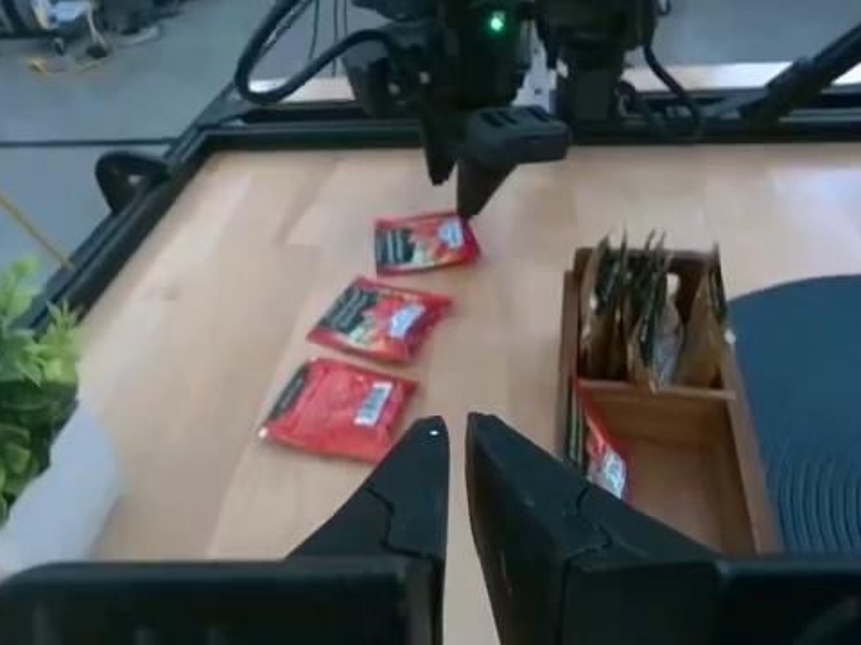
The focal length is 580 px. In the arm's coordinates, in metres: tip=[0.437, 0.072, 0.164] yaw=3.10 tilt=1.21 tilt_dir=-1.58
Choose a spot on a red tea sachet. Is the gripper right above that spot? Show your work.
Red tea sachet: pixel (424, 242)
Going straight down, the gripper lands: below the image
Error right in the image ≈ -0.002 m
Error up in the image ≈ 0.299 m
Image right, in the arm's axes = (cos(yaw), sin(yaw)) = (cos(3.10), sin(3.10)) = (-0.999, 0.042)
Image up, in the arm's axes = (-sin(yaw), cos(yaw)) = (-0.042, -0.999)
Move = error right * image right + error up * image up = -0.002 * (-0.999, 0.042) + 0.299 * (-0.042, -0.999) = (-0.011, -0.299) m
Goal = tip + move = (0.437, 0.072) + (-0.011, -0.299) = (0.426, -0.227) m
Length of the move = sqrt((-0.011)^2 + (-0.299)^2) = 0.299 m
Lined up (within 0.02 m)? 0.299 >= 0.02, so no
